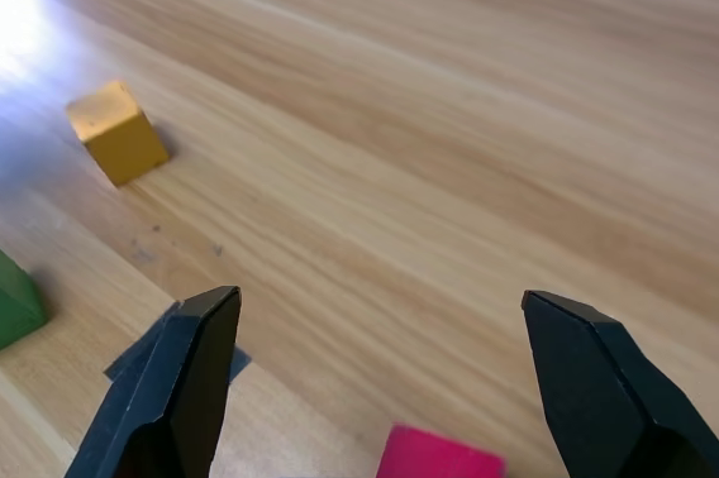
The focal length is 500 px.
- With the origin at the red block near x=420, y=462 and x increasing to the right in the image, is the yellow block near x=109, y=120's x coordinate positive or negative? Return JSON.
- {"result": "negative"}
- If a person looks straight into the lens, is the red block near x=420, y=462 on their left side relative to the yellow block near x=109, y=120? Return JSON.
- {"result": "yes"}
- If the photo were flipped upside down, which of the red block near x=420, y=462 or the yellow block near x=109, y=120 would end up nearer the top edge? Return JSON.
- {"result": "the red block"}
